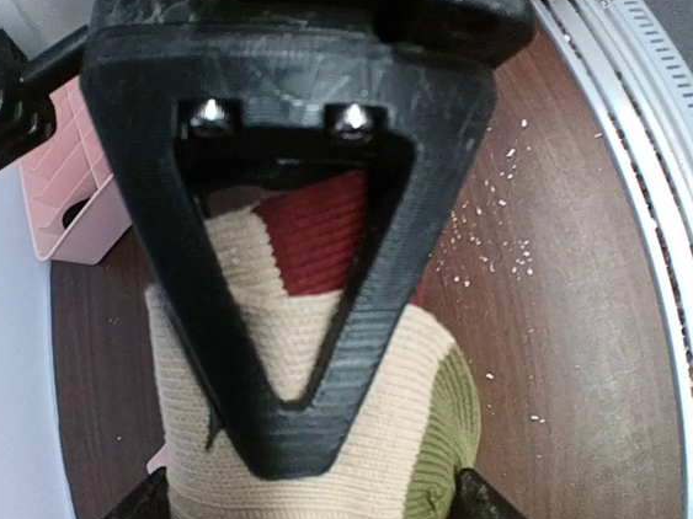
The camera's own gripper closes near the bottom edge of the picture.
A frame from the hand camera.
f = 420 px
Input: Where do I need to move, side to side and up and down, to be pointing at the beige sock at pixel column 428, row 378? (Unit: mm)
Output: Right: 22 mm, up: 37 mm
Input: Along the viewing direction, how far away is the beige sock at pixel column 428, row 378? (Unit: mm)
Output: 78 mm
